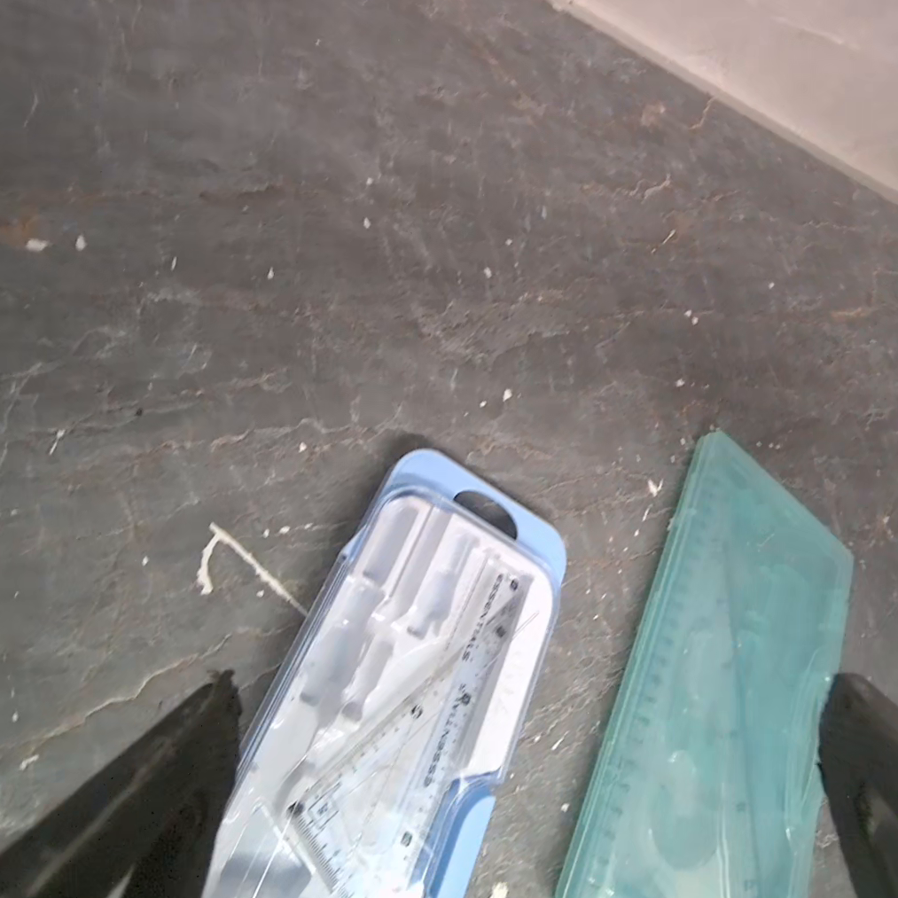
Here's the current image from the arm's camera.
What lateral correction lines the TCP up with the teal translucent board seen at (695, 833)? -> Right 9cm.
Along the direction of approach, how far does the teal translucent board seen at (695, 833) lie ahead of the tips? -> 12cm.
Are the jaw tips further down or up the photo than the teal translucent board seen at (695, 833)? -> Up.
